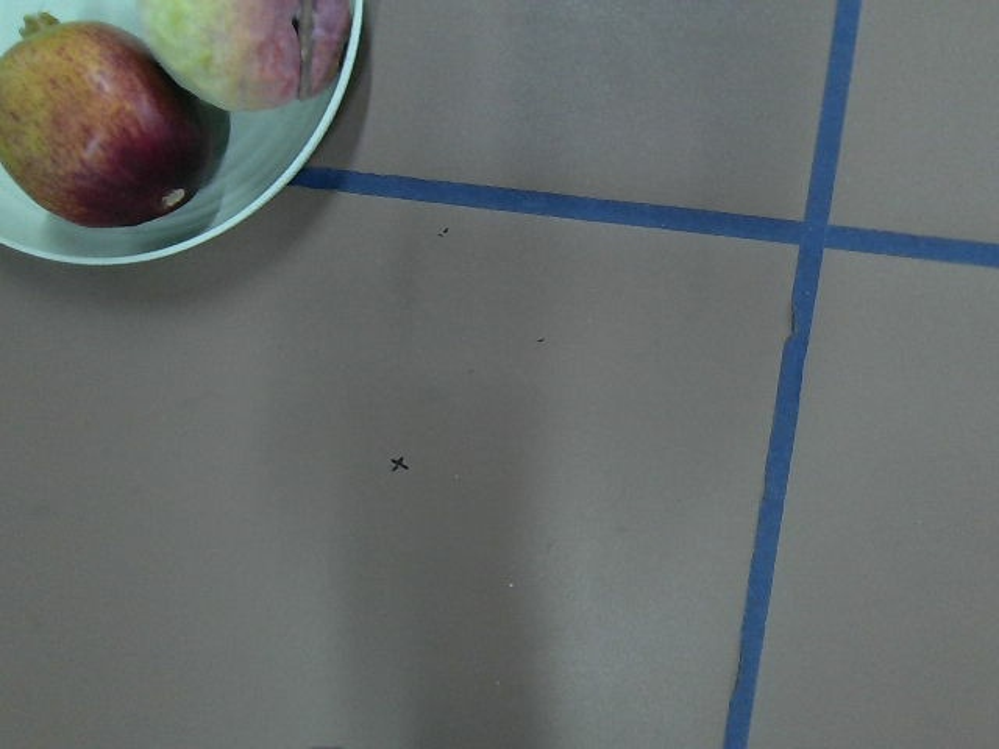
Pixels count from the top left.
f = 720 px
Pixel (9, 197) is 0.017 m above the table.
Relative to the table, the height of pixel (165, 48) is 0.067 m.
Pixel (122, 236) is 0.023 m above the table.
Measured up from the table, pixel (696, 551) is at 0.000 m.
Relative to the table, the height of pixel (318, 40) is 0.045 m.
